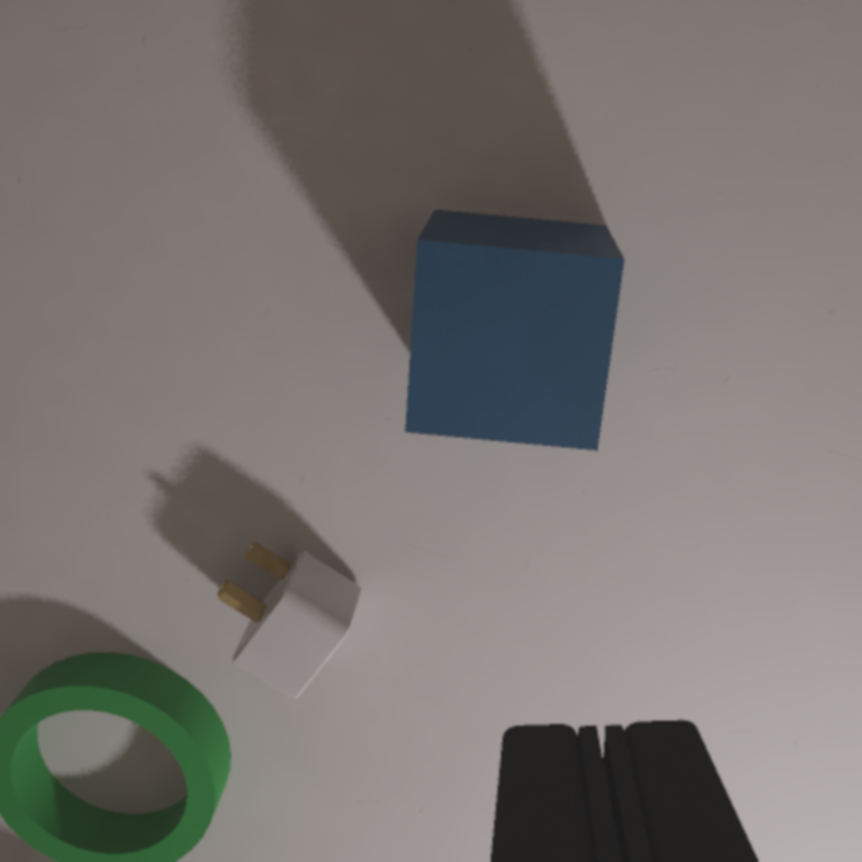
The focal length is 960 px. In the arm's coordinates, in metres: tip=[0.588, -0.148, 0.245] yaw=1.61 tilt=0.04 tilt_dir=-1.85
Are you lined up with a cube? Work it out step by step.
Cube: at (512, 328)
Spot straight below the gripper: (546, 304)
Gap right in the image ≈ -0.010 m
Gap up in the image ≈ -0.008 m
Image right, in the arm's axes = (cos(yaw), sin(yaw)) = (cos(1.61), sin(1.61)) = (-0.039, 0.999)
Image up, in the arm's axes = (-sin(yaw), cos(yaw)) = (-0.999, -0.039)
Move = gap right · image right + gap up · image up = -0.010 · (-0.039, 0.999) + (-0.008) · (-0.999, -0.039) = (0.008, -0.010) m
Target = tip + move = (0.588, -0.148) + (0.008, -0.010) = (0.596, -0.158) m
Length of the move = √(0.008² + (-0.010)²) = 0.013 m
Lined up (within 0.02 m)? 0.013 < 0.02, so yes
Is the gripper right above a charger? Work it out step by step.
Charger: at (291, 619)
Spot straight below the gripper: (546, 304)
Gap right in the image ≈ -0.097 m
Gap up in the image ≈ -0.125 m
Image right, in the arm's axes = (cos(yaw), sin(yaw)) = (cos(1.61), sin(1.61)) = (-0.039, 0.999)
Image up, in the arm's axes = (-sin(yaw), cos(yaw)) = (-0.999, -0.039)
Move = gap right · image right + gap up · image up = -0.097 · (-0.039, 0.999) + (-0.125) · (-0.999, -0.039) = (0.129, -0.092) m
Target = tip + move = (0.588, -0.148) + (0.129, -0.092) = (0.717, -0.240) m
Length of the move = √(0.129² + (-0.092)²) = 0.158 m
Lined up (within 0.02 m)? 0.158 ≥ 0.02, so no
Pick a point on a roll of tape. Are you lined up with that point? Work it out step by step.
Roll of tape: at (81, 820)
Spot straight below the gripper: (546, 304)
Gap right in the image ≈ -0.212 m
Gap up in the image ≈ -0.246 m
Image right, in the arm's axes = (cos(yaw), sin(yaw)) = (cos(1.61), sin(1.61)) = (-0.039, 0.999)
Image up, in the arm's axes = (-sin(yaw), cos(yaw)) = (-0.999, -0.039)
Move = gap right · image right + gap up · image up = -0.212 · (-0.039, 0.999) + (-0.246) · (-0.999, -0.039) = (0.254, -0.202) m
Target = tip + move = (0.588, -0.148) + (0.254, -0.202) = (0.842, -0.350) m
Length of the move = √(0.254² + (-0.202)²) = 0.325 m
Lined up (within 0.02 m)? 0.325 ≥ 0.02, so no
